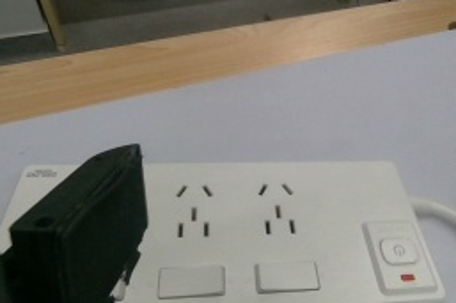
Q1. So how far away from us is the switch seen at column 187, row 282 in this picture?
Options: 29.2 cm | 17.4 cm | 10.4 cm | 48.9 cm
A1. 17.4 cm

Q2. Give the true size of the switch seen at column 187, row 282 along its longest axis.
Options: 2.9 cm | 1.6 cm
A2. 2.9 cm

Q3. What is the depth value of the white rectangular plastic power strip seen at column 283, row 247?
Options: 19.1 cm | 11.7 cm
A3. 19.1 cm

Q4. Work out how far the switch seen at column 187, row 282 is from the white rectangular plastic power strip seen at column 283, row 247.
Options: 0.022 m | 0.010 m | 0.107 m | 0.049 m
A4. 0.049 m

